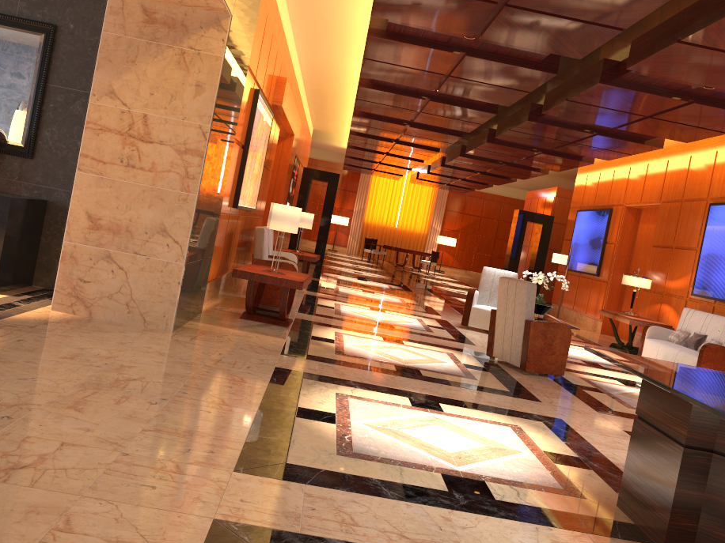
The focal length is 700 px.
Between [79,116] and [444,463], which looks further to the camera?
[79,116]

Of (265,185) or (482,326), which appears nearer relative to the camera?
(482,326)

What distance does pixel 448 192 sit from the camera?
30.4m

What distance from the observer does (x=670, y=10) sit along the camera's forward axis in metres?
7.55

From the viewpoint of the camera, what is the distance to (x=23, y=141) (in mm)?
6848

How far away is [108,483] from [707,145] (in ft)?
36.4

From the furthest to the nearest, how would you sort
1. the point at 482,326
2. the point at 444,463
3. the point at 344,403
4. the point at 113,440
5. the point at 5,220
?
the point at 482,326 → the point at 5,220 → the point at 344,403 → the point at 444,463 → the point at 113,440

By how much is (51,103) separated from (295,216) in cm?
265

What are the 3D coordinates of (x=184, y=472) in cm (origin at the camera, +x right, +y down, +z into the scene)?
(-77, 87, 307)

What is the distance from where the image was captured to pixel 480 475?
3804 mm

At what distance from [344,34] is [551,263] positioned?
12.1 m

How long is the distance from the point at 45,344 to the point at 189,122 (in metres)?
2.18

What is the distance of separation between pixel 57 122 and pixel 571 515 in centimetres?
590

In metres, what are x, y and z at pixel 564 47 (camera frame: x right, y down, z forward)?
(1.96, -2.17, 6.70)

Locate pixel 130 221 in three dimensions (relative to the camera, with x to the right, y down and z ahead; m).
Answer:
(-1.97, -0.42, 5.93)

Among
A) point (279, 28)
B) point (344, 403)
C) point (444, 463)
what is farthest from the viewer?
point (279, 28)

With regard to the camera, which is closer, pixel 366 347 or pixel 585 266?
pixel 366 347

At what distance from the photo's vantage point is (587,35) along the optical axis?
245 inches

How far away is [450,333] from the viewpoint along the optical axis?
31.7 ft

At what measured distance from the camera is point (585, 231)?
624 inches

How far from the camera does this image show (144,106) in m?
5.87

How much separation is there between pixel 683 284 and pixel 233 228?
7.22 meters

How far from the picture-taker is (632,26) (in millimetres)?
8242
